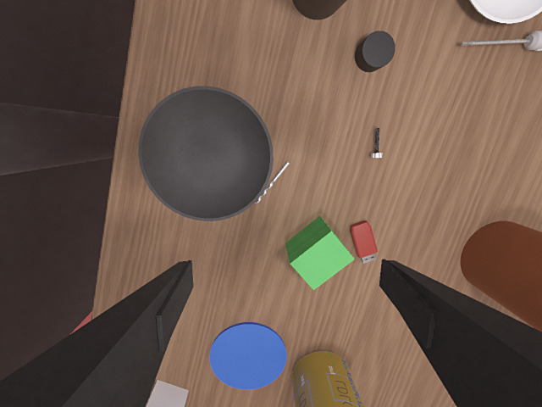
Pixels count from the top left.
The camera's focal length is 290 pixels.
How much left-right adjustment before the fingers are lined up with the coaster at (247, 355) in centimeters? Roughly is fine. left by 3
How much left-right adjustment before the fingers are lined up with the block at (317, 253) in centimeters? Roughly is fine. right by 4
How much left-right adjustment before the fingers are lined up with the plug in centimeters? Roughly is fine. right by 10
How much left-right adjustment before the fingers are lined up with the cylinder at (374, 51) in centimeters? Roughly is fine. right by 9
How much left-right adjustment before the fingers are lined up with the screwdriver at (528, 41) in centimeters? Roughly is fine. right by 25
How much left-right adjustment before the fingers are lined up with the bowl at (206, 153) in centimeters? Roughly is fine. left by 7
Please report the left/right offset of the bolt from the gripper. I need it in centimeters. Roughly is fine. right by 11
Is the gripper going to be short of the block at (317, 253) even after moving 29 cm in the direction it points? Return a boolean. false
